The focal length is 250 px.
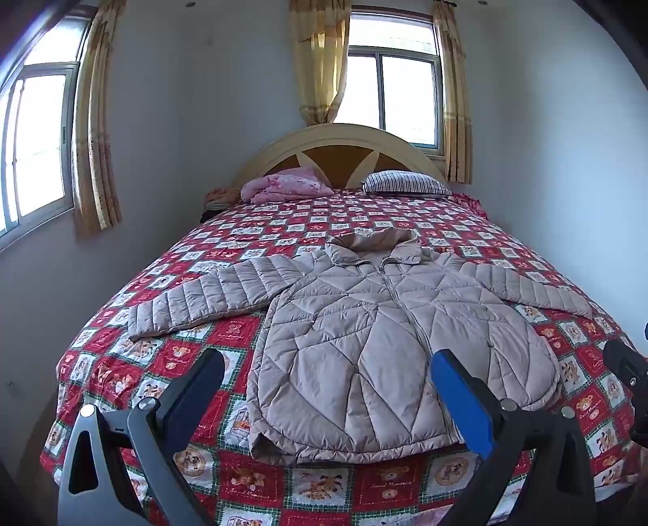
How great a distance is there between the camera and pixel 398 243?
0.697m

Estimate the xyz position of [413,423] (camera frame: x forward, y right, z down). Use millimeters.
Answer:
(231, 96, 159)

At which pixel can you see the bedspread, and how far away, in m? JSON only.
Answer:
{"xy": [194, 251], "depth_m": 0.823}

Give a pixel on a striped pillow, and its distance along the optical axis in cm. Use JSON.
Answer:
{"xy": [405, 182], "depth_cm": 150.9}

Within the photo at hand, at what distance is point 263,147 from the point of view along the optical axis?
178.6 centimetres

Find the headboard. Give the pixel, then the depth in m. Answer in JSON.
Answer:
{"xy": [340, 146], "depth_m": 1.707}

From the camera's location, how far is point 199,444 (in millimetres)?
239

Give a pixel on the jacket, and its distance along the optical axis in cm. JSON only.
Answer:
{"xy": [388, 323], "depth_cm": 35.7}

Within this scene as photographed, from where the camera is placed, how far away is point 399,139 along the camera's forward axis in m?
1.647

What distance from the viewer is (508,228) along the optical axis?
182.9 cm

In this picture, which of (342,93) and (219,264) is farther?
(342,93)

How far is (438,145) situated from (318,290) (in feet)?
6.420

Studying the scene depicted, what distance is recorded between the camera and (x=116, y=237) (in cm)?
118.5

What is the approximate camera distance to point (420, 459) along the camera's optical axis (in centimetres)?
22.8

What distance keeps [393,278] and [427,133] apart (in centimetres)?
187.6

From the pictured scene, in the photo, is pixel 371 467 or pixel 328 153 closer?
pixel 371 467

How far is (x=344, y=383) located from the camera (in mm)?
279

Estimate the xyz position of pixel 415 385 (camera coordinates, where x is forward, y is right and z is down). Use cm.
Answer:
(26.4, 10.5, 12.5)

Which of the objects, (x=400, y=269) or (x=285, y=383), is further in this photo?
(x=400, y=269)

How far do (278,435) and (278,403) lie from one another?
0.136 feet

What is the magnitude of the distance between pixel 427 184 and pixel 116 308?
174.7 cm
